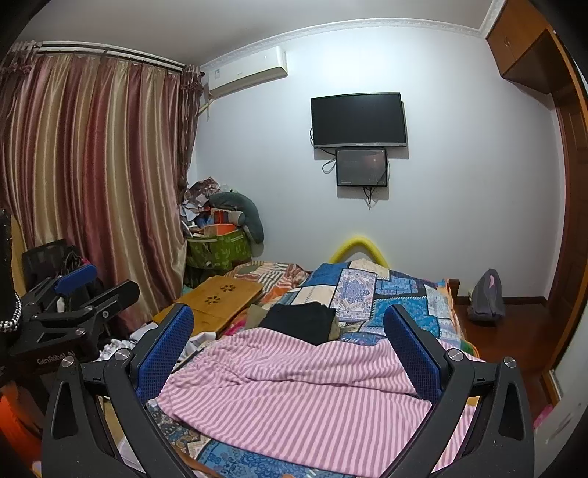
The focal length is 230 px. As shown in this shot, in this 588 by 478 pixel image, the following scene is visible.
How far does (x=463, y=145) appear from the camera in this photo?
4.064 ft

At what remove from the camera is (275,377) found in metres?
0.454

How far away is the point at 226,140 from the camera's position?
2077 millimetres

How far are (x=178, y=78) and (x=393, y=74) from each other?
2.108m

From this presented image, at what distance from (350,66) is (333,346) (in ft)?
6.600

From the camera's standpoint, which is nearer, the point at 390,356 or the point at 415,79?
the point at 390,356

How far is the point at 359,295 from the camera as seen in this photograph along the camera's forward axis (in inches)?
35.62

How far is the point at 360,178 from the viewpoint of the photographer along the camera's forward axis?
63.18 inches

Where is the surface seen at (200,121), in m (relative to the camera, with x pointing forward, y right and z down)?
(2.150, -0.963, -1.372)

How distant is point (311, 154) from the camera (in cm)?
178.3

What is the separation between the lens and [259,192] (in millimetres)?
2065

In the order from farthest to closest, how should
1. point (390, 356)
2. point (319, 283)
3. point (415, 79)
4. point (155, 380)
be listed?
point (415, 79) > point (319, 283) > point (390, 356) > point (155, 380)

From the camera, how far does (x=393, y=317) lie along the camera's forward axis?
10.3 cm

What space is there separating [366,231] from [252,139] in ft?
4.332

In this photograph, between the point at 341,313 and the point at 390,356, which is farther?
the point at 341,313

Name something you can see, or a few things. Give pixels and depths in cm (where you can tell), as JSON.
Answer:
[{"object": "dark TV", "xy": [358, 120], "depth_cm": 148.9}, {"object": "low wooden lap table", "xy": [220, 298], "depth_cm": 104.8}, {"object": "grey backpack", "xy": [484, 298]}, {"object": "green bin", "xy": [217, 250], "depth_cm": 183.7}, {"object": "blue patchwork quilt", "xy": [389, 298], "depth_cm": 84.3}, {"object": "smaller screen", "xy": [362, 167], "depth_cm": 157.8}]

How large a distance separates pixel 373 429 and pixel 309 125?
6.409ft

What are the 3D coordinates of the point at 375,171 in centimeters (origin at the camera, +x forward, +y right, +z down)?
(154.6, 65.7, -54.4)
